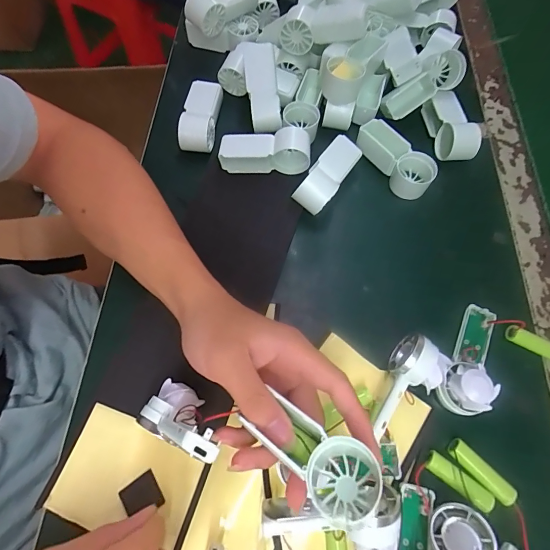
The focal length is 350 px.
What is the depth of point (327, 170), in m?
0.35
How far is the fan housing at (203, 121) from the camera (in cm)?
40.5
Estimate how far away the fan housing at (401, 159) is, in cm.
38.3
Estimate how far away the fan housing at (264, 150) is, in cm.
37.5
